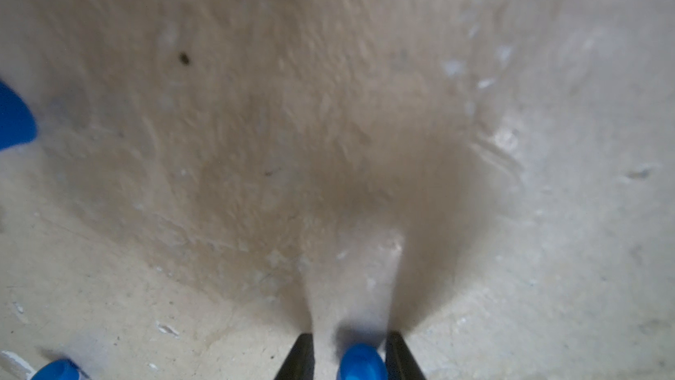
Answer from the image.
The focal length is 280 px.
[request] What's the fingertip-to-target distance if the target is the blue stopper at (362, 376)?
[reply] 0.8 centimeters
